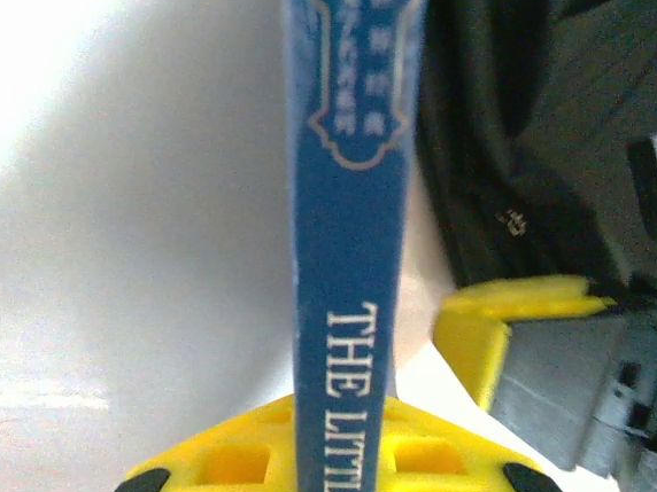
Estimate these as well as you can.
(1) Which one is closer up, the point at (429,231) or the point at (330,16)? Return JSON.
Solution: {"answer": "point at (330,16)"}
(2) Guess how far the point at (518,368) is from the lens. Report lengths in centimeters. Return JSON.
Solution: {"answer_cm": 15}
(3) Guess how far the point at (451,76) is from the lens. Report lengths in centimeters. Return JSON.
Solution: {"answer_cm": 17}
(4) Give the depth of the point at (279,278) relative to the camera. Report lengths in centimeters. Return JSON.
Solution: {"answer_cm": 18}
(5) Please estimate how far the point at (279,278) lies from the point at (473,120). Report lengths in centimeters. Return JSON.
Solution: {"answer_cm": 10}
(6) For this image, is the point at (279,361) less than 9.2 centimeters away from the camera? Return JSON.
Solution: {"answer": false}
(7) From this vantage point, how far off is the point at (473,120)? Report lengths in centimeters. Return JSON.
Solution: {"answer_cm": 18}
